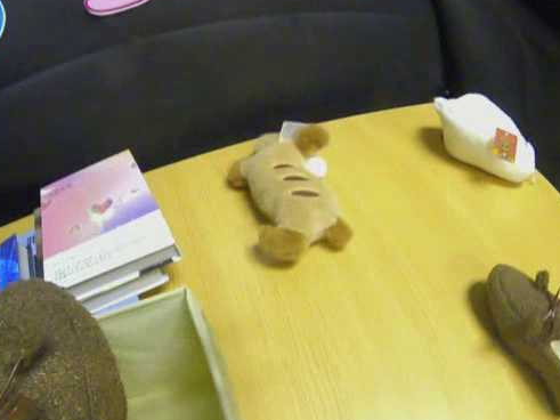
Q1. How far would I have to move to get from the table near (374, 398) to the surface at (134, 323) in a straight line (cm)?
A1. 25.9

Q2. Which is closer to where the photo was taken from, the plush toy near (289, 193) or the table near (374, 398)?
A2. table

Q3. the depth at the surface at (134, 323) (cm)?
A3. 25.8

Q4. Need depth of the surface at (205, 419) from the camera. In cm, please.
A4. 30.0

Q5. Measure the surface at (205, 419) to the plush toy near (289, 193), straight line. In cm, please.
A5. 31.3

Q6. Out of the surface at (407, 287) and the surface at (420, 218), which is closer in?
A6. surface at (407, 287)

